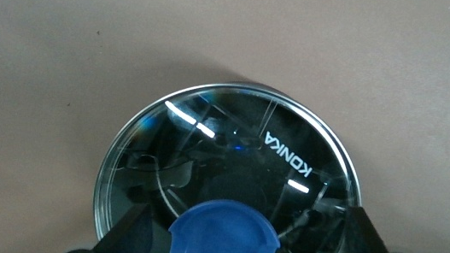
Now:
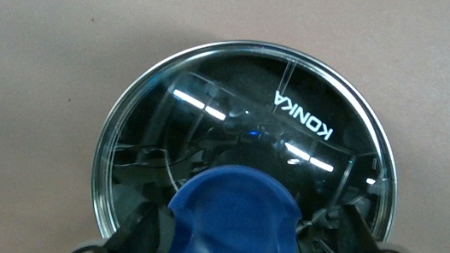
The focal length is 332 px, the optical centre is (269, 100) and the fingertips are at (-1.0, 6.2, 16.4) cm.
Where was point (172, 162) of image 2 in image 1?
[161, 168]
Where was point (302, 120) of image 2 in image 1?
[287, 159]
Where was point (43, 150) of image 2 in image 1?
[40, 150]
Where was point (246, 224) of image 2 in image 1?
[232, 249]
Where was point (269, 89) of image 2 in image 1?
[258, 113]
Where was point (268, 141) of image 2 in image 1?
[251, 157]
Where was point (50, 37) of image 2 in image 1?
[56, 43]
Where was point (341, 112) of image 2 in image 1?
[320, 151]
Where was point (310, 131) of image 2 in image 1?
[292, 167]
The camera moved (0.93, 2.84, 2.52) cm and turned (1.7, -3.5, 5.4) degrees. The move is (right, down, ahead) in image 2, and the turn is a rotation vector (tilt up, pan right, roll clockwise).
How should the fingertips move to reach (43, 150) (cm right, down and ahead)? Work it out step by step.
Match in image 1: (40, 150)
Lens distortion: small
Without the rotation = (40, 150) rotated by (-1.7, 3.5, -5.4) degrees = (73, 178)
Shift in x = 73 − 43 = 30 px
Pixels from centre = 73 − 269 = -196 px
Depth = (focal length × move right − pixels from centre × move ahead) ÷ shift = (332 × 0.93 − (-196) × 2.52) ÷ 30 = (308.76 − (-493.92)) ÷ 30 = 802.68 ÷ 30 = 26.8 cm
Right of the camera ≈ -18.5 cm
Down from the camera ≈ 4.1 cm
From the fingertips = (right, down, depth) − fingertips = (-18.5, 4.1, 26.8) − (-1.0, 6.2, 16.4) = (-17.5, -2.1, 10.4) cm
Would the fingertips close on that exact spot? no
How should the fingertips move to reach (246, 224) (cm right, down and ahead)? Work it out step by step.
Match in image 1: (232, 249)
Lens distortion: small
Without the rotation = (232, 249) rotated by (-1.7, 3.5, -5.4) degrees = (267, 262)
Shift in y = 262 − 224 = 38 px
Pixels from centre = 262 − 100 = 162 px
Depth = (focal length × move down − pixels from centre × move ahead) ÷ shift = (332 × 2.84 − 162 × 2.52) ÷ 38 = (942.88 − 408.24) ÷ 38 = 534.64 ÷ 38 = 14.1 cm
Right of the camera = (x − centre x) × depth ÷ focal length = (246 − 269) × 14.1 ÷ 332 = -1.0 cm
Down from the camera = (y − centre y) × depth ÷ focal length = (224 − 100) × 14.1 ÷ 332 = 5.3 cm
From the fingertips = (right, down, depth) − fingertips = (-1.0, 5.3, 14.1) − (-1.0, 6.2, 16.4) = (0.0, -0.9, -2.3) cm
Would the fingertips close on that exact spot? maybe
